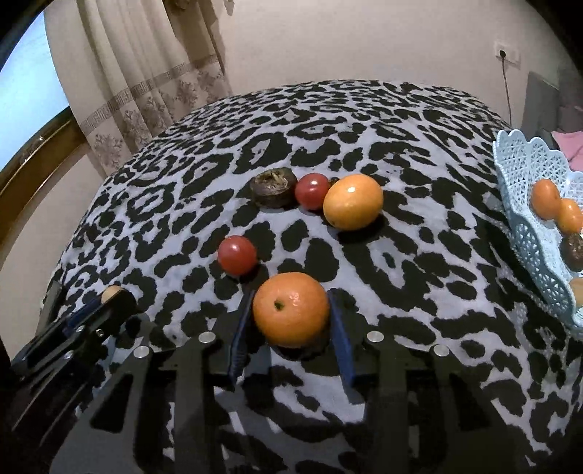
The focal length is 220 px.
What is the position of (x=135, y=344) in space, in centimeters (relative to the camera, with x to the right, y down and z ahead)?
(-12.0, 8.2, 13.1)

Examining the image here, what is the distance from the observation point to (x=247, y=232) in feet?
0.583

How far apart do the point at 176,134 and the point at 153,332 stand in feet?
1.300

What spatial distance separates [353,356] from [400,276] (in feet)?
0.245

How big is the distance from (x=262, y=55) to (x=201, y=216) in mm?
1132

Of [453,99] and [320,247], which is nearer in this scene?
[320,247]

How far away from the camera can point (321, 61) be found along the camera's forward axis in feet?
2.705

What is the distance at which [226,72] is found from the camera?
97.4 cm

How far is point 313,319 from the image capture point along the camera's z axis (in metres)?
0.096

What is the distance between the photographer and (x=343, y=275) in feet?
0.450

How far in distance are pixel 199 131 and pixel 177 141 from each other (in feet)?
0.147

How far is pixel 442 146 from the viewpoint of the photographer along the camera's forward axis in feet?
0.623

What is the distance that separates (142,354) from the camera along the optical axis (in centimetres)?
6.1

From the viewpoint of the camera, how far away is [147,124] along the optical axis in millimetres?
594

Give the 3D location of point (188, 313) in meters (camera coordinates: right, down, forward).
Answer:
(-0.072, 0.053, 0.143)

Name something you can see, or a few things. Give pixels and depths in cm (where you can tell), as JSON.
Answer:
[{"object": "tomato", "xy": [312, 191], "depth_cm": 16.3}, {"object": "pale blue lattice basket", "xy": [525, 218]}, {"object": "wrinkled dark fruit", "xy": [273, 186], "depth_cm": 17.5}]
